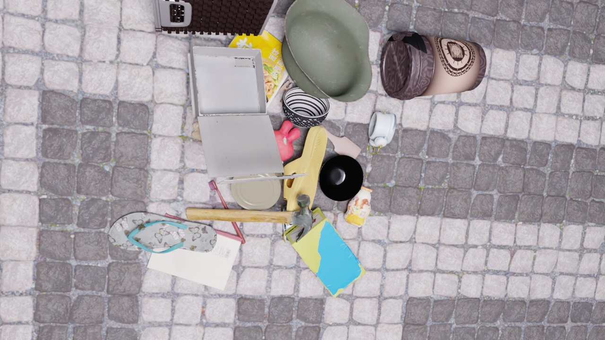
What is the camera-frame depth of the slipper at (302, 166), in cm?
112.3
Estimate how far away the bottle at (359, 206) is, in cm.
118.8
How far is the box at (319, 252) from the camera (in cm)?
116.3
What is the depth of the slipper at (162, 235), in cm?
108.7
